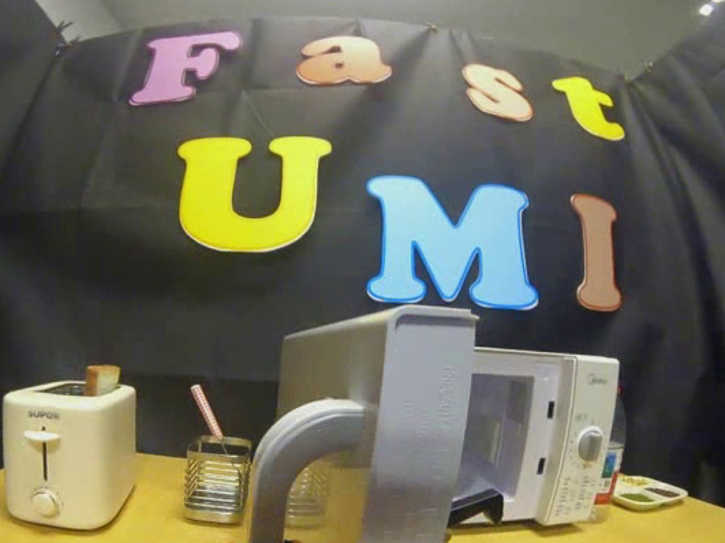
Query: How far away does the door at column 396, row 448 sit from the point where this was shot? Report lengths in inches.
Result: around 4.9 in
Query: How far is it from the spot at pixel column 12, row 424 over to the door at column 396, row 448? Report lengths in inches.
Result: around 15.8 in
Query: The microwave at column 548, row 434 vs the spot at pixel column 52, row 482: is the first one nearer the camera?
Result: nope
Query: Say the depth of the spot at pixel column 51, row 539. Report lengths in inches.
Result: around 10.9 in
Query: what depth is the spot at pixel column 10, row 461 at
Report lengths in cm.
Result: around 29.8 cm
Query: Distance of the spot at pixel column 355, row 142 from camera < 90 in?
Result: yep
